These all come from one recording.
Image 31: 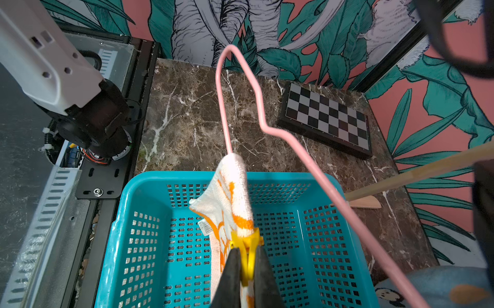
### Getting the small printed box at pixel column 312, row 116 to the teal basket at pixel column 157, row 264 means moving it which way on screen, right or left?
Left.

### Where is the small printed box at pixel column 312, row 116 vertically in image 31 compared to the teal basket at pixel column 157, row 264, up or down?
Up.

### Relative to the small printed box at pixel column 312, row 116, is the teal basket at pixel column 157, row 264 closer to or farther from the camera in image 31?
Closer.

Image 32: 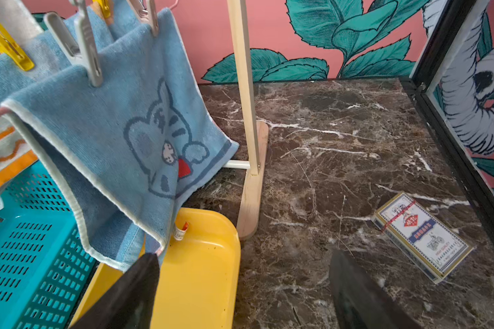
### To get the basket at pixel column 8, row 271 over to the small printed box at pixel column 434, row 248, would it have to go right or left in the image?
Right.

